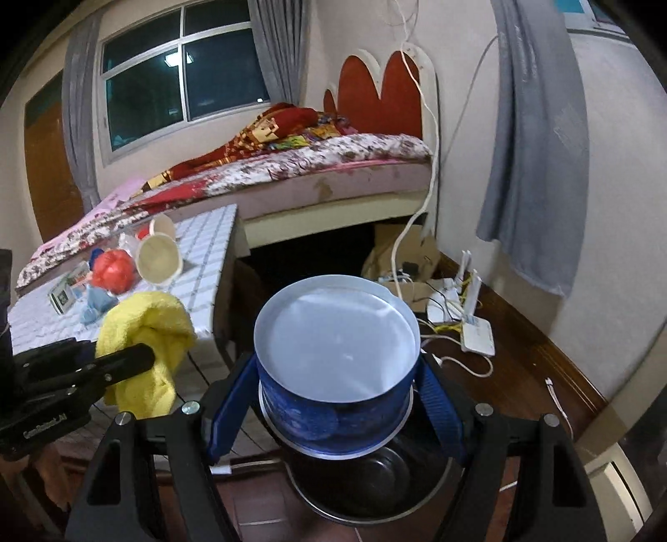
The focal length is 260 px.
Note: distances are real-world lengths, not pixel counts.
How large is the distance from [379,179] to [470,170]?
32.4cm

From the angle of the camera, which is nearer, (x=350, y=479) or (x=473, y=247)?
(x=350, y=479)

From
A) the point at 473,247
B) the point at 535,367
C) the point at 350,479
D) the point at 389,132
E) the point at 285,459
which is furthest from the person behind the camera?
the point at 389,132

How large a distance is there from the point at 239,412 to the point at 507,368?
0.78 m

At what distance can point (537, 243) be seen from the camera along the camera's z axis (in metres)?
0.40

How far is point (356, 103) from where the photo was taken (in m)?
1.22

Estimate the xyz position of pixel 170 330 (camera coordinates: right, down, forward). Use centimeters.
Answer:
(-10.7, 2.8, 13.9)

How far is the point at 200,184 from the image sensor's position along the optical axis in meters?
0.67

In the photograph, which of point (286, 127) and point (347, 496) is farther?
point (286, 127)

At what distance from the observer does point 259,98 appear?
168.0 cm

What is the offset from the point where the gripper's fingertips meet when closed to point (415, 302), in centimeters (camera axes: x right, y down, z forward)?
(26.6, 1.4, 70.4)

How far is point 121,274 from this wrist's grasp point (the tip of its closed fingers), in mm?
386

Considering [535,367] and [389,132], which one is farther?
[389,132]

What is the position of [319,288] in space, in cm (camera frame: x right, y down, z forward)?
(-0.8, 0.1, 12.0)

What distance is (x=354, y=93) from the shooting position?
3.900 feet

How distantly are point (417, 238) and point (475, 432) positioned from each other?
3.307ft

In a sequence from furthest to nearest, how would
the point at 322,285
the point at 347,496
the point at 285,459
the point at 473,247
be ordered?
the point at 473,247
the point at 347,496
the point at 285,459
the point at 322,285

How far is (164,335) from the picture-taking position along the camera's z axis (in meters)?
0.14

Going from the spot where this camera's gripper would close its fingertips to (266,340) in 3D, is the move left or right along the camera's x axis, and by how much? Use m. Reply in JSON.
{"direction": "left", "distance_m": 0.028}

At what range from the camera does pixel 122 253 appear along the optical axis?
32.2 cm

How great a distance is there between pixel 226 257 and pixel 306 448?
0.32 m

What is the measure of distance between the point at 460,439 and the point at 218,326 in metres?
0.23

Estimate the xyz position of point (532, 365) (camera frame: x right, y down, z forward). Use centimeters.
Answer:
(60.6, 24.0, 59.1)

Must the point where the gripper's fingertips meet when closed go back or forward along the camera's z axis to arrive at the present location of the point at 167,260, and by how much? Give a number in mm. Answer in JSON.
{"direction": "forward", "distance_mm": 175}

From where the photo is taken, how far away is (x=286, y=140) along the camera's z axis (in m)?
1.31

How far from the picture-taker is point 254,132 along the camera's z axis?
1.31 m

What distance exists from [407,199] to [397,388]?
36.65 inches
